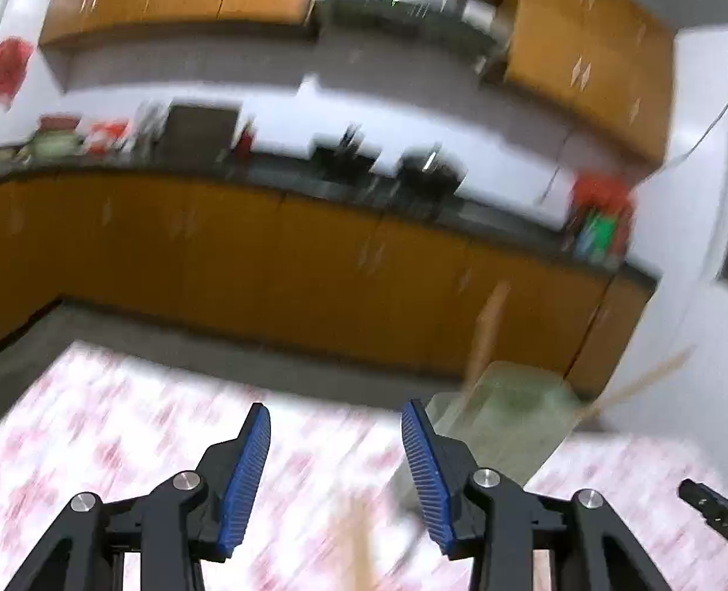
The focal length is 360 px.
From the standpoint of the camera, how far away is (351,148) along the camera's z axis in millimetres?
1412

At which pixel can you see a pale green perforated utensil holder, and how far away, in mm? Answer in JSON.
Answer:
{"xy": [503, 420], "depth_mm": 251}

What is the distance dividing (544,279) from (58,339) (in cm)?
225.0

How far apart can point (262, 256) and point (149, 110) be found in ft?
3.77

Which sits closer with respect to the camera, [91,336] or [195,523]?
[195,523]

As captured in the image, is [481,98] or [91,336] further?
[481,98]

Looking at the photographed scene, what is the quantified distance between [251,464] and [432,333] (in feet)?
5.06

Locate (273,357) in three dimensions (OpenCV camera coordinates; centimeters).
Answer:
(-40.8, 28.1, 159.0)

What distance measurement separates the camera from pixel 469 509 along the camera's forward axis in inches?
2.74

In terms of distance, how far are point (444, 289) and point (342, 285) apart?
0.43 metres

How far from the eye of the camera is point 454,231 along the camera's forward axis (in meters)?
1.42

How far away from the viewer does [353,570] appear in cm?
24.1

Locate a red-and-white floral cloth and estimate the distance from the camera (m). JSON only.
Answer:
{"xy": [104, 466], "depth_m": 0.249}

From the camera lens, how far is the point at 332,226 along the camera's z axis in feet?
4.56

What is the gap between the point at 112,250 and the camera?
135.8 centimetres

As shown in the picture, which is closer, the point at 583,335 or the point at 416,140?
the point at 583,335

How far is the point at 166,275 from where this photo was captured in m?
1.42

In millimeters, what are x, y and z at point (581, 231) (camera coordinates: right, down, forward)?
(1257, -386, 1804)

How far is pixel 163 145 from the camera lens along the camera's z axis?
1.64 metres
